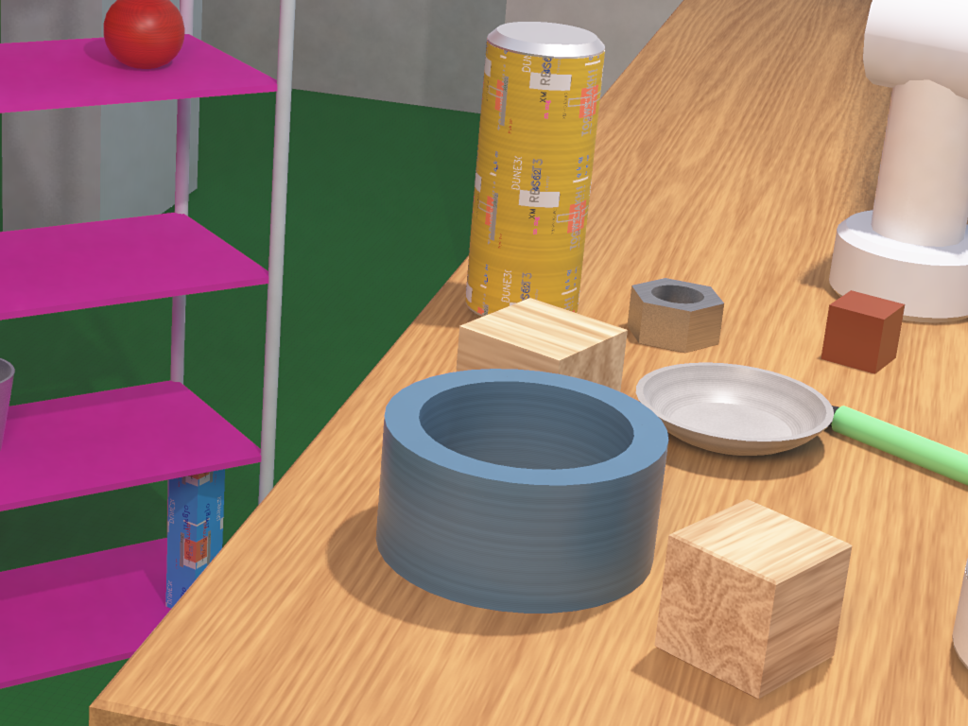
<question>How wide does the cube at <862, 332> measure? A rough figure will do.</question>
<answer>A grasp on the cube at <862, 332> requires a jaw opening of about 35 mm.</answer>
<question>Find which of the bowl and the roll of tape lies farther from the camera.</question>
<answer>In terms of distance to the camera, between the bowl and the roll of tape the larger belongs to the bowl.</answer>
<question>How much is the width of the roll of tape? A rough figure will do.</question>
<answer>To grasp the roll of tape, the gripper must open about 97 mm.</answer>
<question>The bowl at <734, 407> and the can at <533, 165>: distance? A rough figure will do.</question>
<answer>The distance from the bowl at <734, 407> to the can at <533, 165> is 142 mm.</answer>
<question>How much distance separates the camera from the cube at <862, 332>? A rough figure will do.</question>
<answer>The camera sees the cube at <862, 332> at a depth of 906 mm.</answer>
